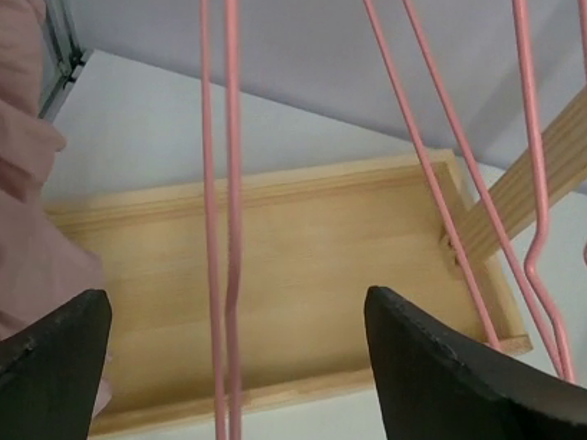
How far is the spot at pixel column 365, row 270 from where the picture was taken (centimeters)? 62.2 centimeters
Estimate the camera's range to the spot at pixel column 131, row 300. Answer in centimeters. 56.6 centimeters
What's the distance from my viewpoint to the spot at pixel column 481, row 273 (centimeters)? 60.3 centimeters
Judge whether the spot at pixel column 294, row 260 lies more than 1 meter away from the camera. No
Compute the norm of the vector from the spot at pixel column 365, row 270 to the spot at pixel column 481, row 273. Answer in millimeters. 119 millimeters
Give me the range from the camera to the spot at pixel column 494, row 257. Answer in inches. 23.5 inches
